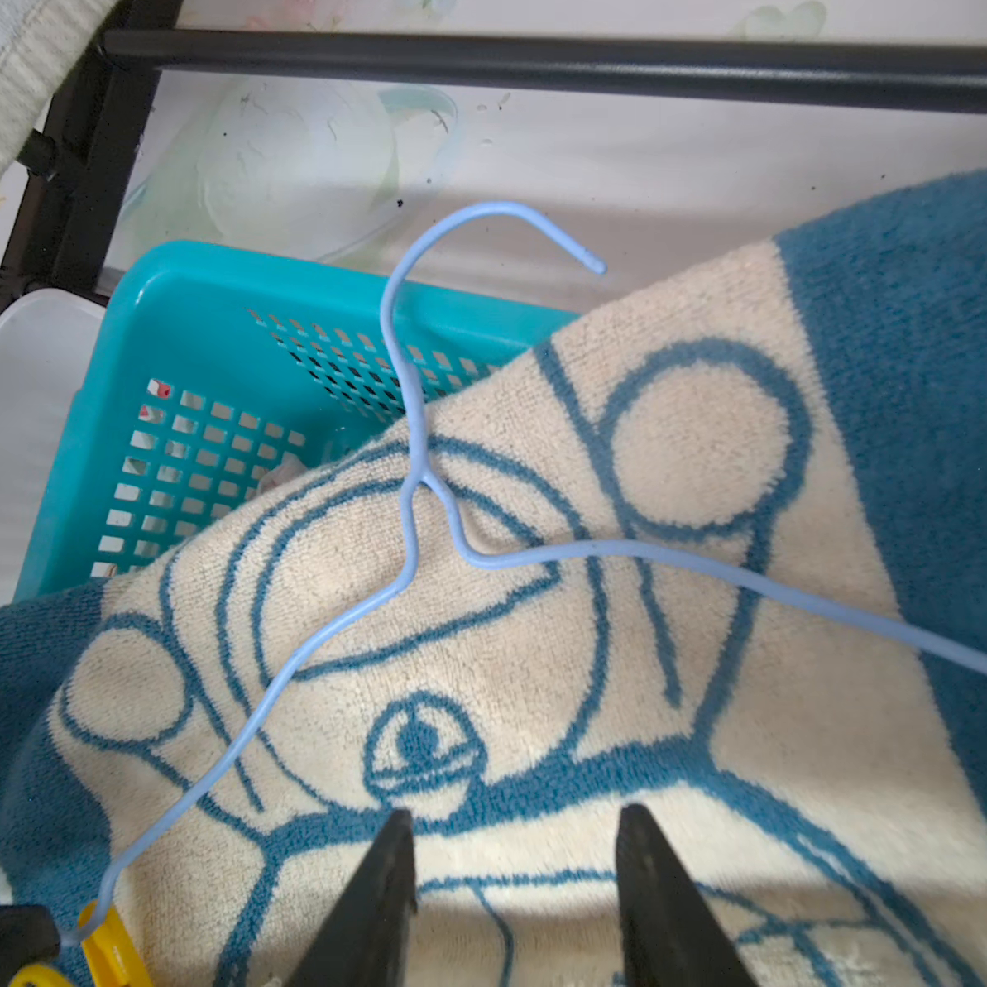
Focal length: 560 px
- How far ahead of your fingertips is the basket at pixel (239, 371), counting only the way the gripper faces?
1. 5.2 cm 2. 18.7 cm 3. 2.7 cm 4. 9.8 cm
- 2
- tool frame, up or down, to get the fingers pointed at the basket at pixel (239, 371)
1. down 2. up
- 2
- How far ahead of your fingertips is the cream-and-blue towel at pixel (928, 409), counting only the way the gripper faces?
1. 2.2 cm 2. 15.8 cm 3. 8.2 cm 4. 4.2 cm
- 4
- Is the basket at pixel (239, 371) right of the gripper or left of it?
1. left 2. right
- 1
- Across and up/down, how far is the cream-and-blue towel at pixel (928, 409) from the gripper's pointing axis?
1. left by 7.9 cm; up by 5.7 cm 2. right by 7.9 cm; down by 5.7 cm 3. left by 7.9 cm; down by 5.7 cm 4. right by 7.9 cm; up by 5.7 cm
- 4
